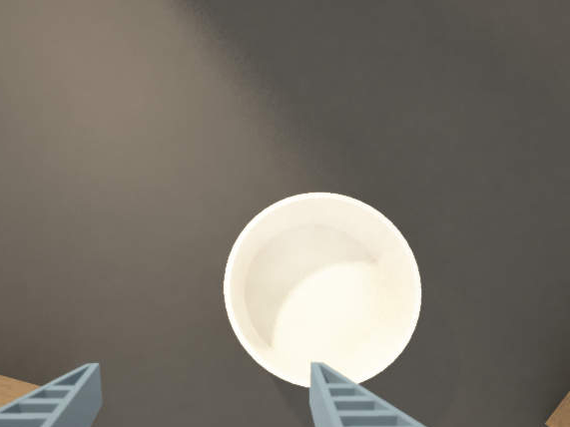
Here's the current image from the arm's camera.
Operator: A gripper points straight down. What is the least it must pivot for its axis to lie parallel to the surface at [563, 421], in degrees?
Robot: around 0 degrees
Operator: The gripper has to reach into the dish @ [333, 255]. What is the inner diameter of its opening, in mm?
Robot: around 70 millimeters
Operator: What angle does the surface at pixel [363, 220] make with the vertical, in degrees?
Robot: around 6 degrees
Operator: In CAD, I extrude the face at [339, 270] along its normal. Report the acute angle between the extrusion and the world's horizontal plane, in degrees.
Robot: around 90 degrees
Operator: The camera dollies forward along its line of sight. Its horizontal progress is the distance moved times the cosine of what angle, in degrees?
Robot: around 75 degrees
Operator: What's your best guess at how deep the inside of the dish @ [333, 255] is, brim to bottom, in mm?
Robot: around 28 millimeters
